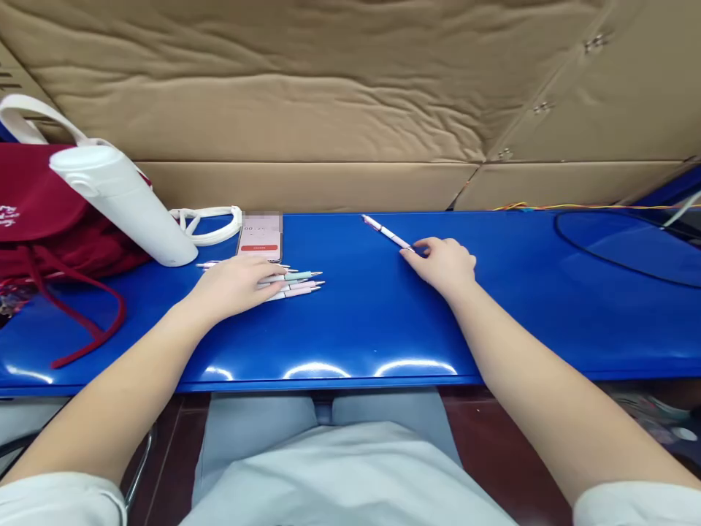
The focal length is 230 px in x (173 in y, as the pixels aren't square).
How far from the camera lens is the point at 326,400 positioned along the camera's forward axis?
1.641 feet

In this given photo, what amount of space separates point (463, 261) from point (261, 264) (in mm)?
281

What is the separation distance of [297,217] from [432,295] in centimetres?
30.5

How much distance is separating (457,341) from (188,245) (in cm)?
43.2

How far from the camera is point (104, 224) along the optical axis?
0.246 metres

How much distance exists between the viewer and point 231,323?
275mm

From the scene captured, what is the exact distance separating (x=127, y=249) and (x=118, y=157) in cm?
17.2

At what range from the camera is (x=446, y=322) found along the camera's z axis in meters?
0.343

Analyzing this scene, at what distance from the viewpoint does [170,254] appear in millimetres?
302

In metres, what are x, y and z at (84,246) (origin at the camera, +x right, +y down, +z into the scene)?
(-0.340, -0.029, 0.235)

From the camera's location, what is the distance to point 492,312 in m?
0.308

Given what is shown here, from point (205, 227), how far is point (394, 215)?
1.332 ft

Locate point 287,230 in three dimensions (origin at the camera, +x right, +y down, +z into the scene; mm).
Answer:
(-123, -84, 434)

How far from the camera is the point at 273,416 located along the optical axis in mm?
377

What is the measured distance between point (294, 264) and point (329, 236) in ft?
0.335

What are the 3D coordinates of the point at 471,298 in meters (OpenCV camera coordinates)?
(0.146, 0.058, 0.325)

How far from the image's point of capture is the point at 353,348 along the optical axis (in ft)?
0.941

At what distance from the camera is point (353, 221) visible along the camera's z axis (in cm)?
46.9
